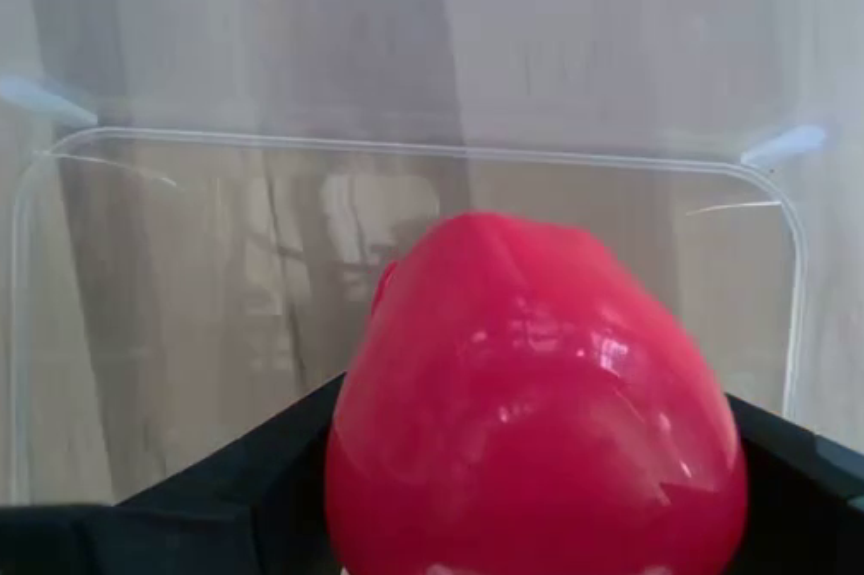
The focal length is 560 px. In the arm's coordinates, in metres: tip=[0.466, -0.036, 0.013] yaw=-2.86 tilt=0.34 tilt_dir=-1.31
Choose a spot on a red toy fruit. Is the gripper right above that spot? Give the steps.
Red toy fruit: at (538, 413)
Spot straight below the gripper: (513, 393)
Gap right in the image ≈ -0.001 m
Gap up in the image ≈ 0.007 m, ignoring height (the point only appears below the landing spot because of the viewpoint)
Image right, in the arm's axes = (cos(yaw), sin(yaw)) = (cos(-2.86), sin(-2.86)) = (-0.961, -0.278)
Image up, in the arm's axes = (-sin(yaw), cos(yaw)) = (0.278, -0.961)
Move = gap right × image right + gap up × image up = -0.001 × (-0.961, -0.278) + 0.007 × (0.278, -0.961) = (0.003, -0.006) m
Target = tip + move = (0.466, -0.036) + (0.003, -0.006) = (0.469, -0.042) m
Distance to move = √(0.003² + (-0.006)²) = 0.007 m
Lined up (within 0.02 m)? 0.007 < 0.02, so yes
